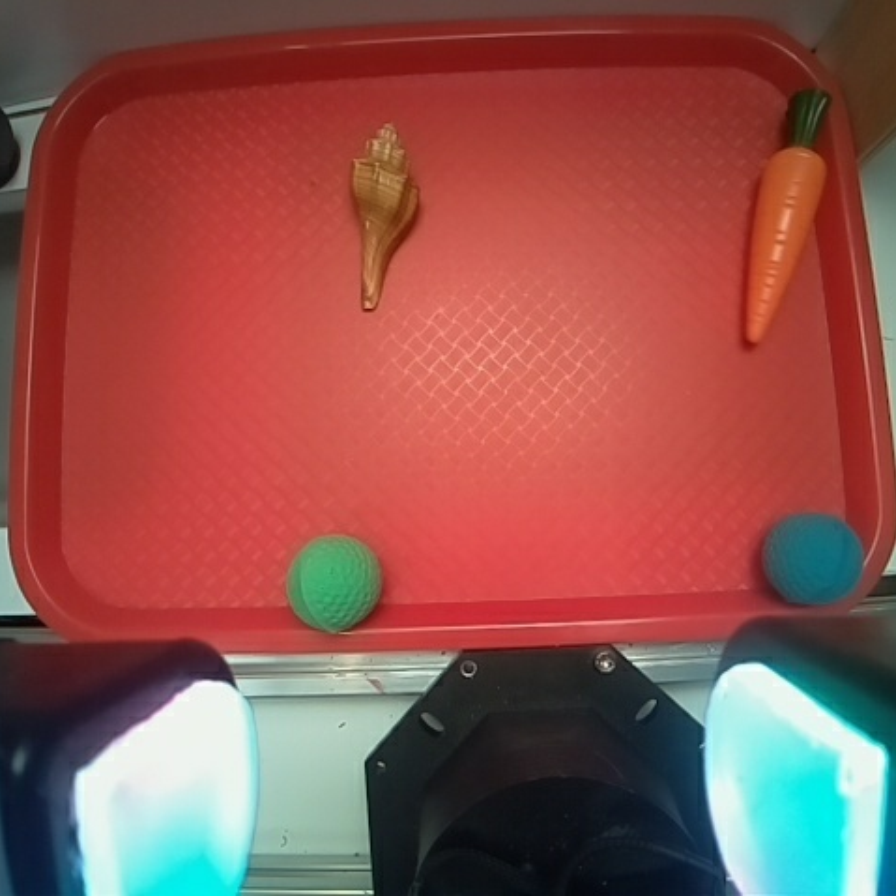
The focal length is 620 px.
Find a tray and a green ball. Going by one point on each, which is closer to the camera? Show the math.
Tray: at (453, 36), depth ≈ 30.8 cm
Green ball: at (335, 580), depth ≈ 27.2 cm
Depths: 27.2 < 30.8
Closer to the camera: green ball
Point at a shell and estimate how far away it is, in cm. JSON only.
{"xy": [386, 208], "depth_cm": 29.8}
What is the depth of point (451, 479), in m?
0.305
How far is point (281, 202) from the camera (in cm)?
32.2
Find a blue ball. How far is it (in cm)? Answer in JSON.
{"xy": [816, 556], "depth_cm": 27.2}
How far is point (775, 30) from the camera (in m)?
0.305
